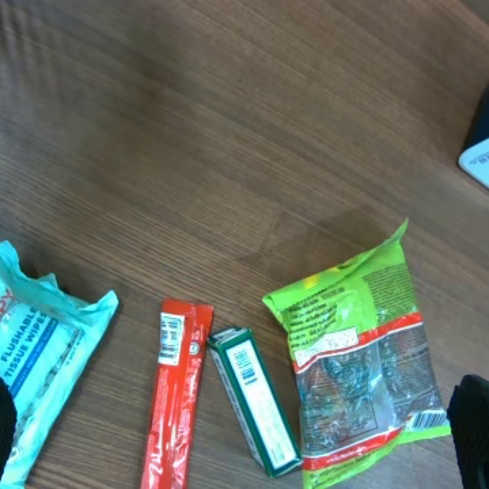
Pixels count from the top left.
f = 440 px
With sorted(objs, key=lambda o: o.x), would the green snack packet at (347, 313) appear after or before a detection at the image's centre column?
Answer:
after
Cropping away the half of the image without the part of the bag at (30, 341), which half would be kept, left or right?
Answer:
left
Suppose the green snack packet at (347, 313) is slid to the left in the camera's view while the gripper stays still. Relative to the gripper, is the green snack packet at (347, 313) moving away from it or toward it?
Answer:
toward it
